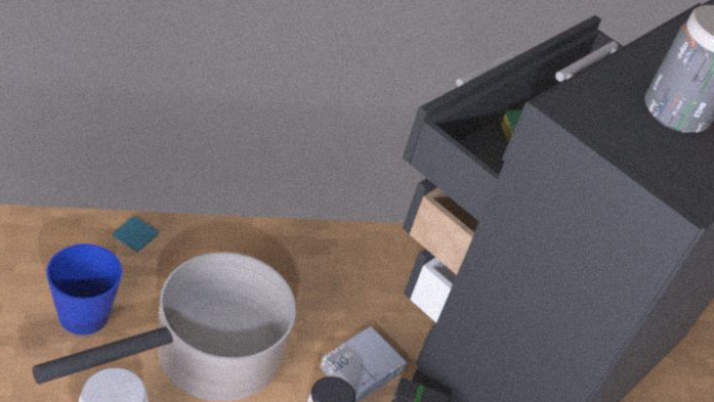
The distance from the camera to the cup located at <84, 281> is 4.2 feet.
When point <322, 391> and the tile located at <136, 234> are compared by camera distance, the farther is the tile located at <136, 234>.
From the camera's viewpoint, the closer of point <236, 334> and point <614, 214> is point <614, 214>.
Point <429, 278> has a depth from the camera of 4.1 feet.
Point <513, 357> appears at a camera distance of 3.8 feet.
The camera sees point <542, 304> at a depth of 3.6 feet.
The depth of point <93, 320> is 4.1 feet.
